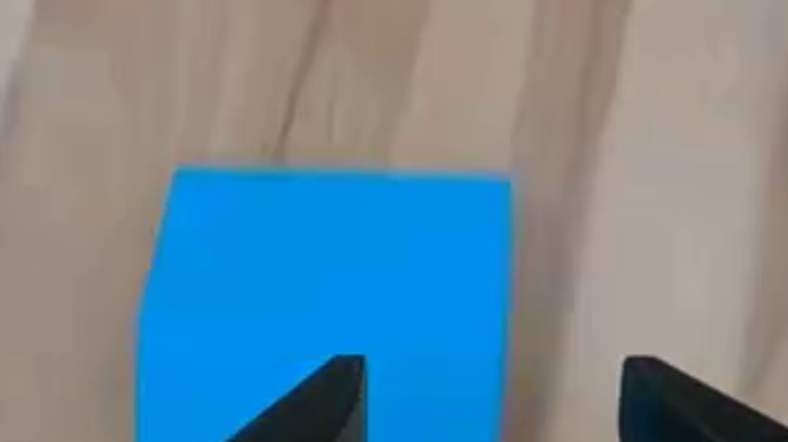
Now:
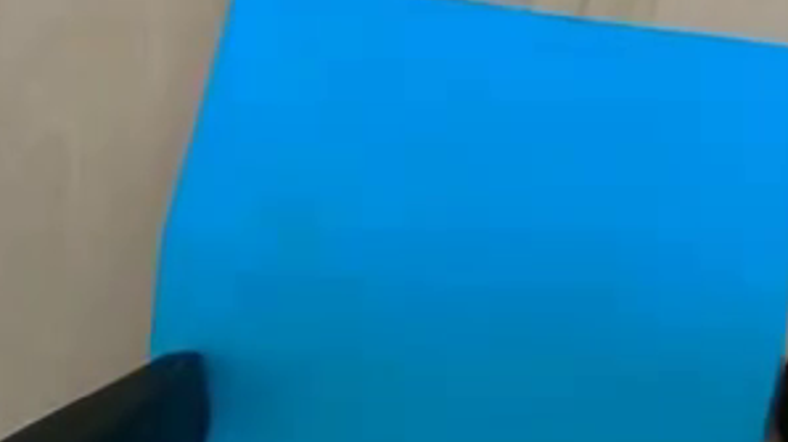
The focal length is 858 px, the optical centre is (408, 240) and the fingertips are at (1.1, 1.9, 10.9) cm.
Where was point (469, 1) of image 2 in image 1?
[304, 174]
